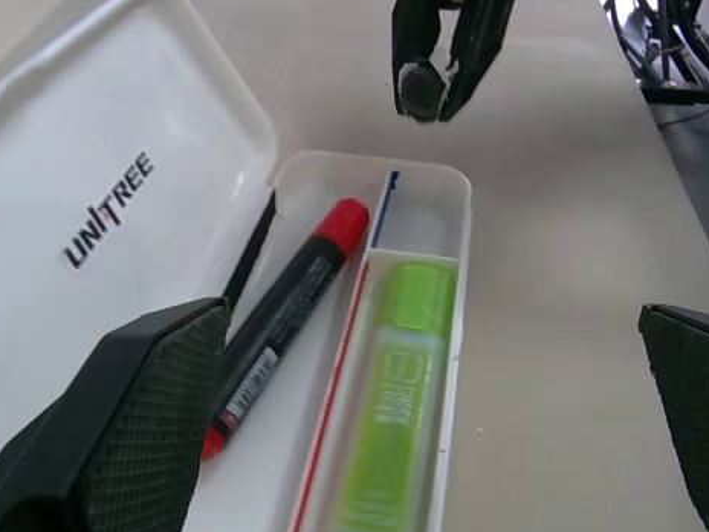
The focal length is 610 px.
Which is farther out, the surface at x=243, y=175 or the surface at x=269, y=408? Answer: the surface at x=243, y=175
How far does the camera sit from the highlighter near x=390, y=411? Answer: 19 cm
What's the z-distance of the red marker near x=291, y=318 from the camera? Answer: 22 cm
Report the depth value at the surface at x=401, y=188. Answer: 28 cm
